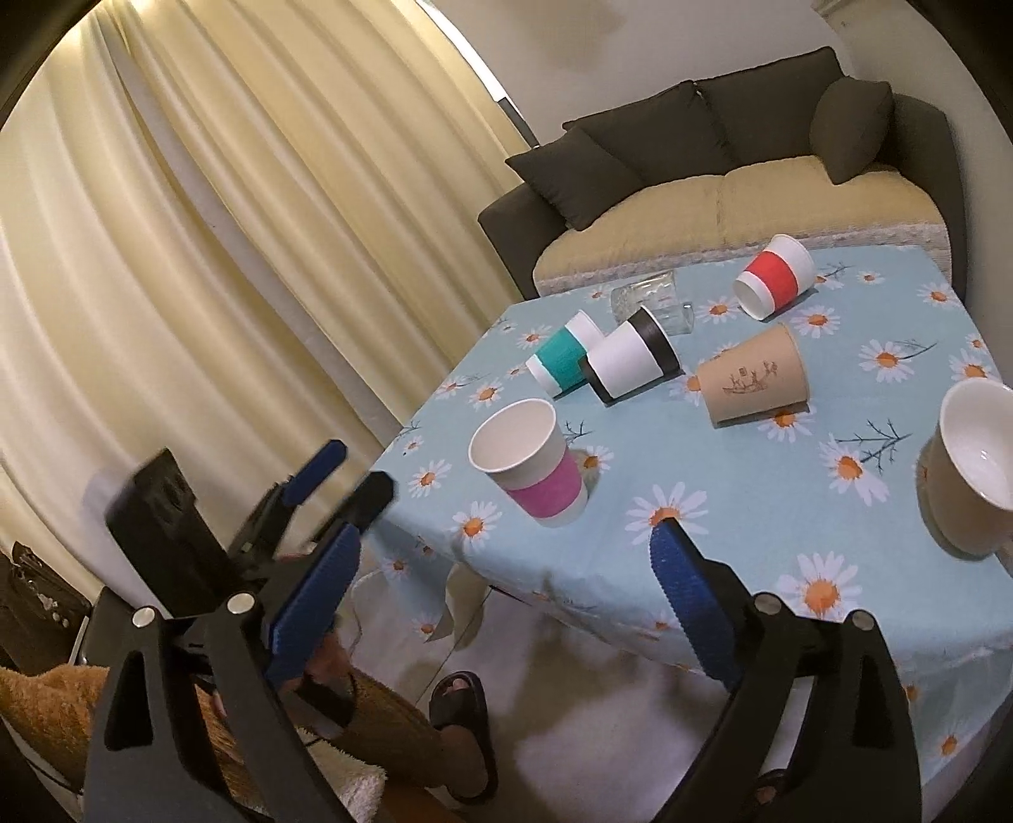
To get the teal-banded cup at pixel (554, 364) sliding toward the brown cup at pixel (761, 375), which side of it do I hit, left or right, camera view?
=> left
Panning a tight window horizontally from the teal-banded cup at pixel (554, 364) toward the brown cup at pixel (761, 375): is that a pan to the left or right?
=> right
